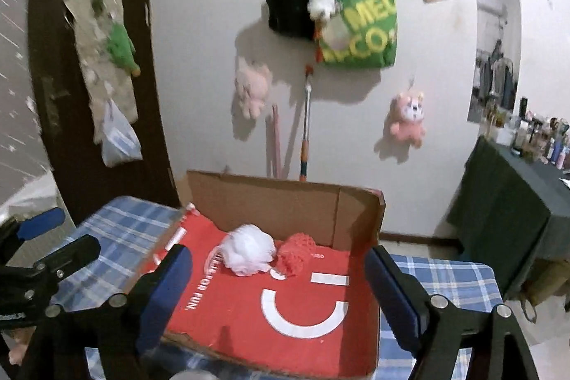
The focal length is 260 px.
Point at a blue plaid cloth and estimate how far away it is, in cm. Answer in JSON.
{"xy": [129, 225], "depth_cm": 53.5}
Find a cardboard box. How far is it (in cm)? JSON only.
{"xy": [229, 327], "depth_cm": 32.6}
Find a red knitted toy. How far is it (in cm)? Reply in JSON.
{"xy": [293, 256], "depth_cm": 40.1}
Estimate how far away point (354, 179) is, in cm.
132.2
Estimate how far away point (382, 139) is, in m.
1.170
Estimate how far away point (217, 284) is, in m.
0.399
